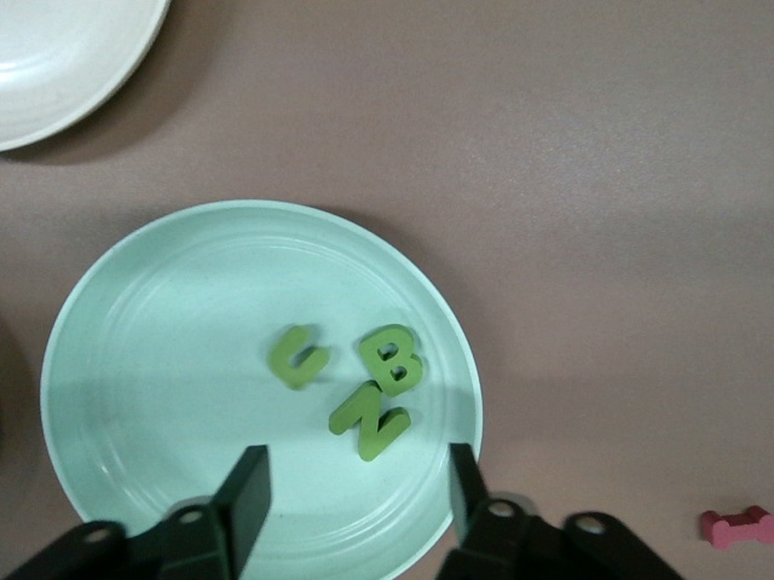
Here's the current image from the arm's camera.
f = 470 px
In tool coordinates, the vertical delta from the gripper's pointing axis to the pale green plate at (160, 383) is 6 mm up.
The horizontal and vertical correction to target the small green foam letter at (294, 363) is 35 mm left and 17 mm up.
The forward offset of the pale green plate at (160, 383) from the gripper's fingertips along the tool axis is 70 mm.
The distance between the lens and the small green foam letter at (294, 363) is 230 mm.
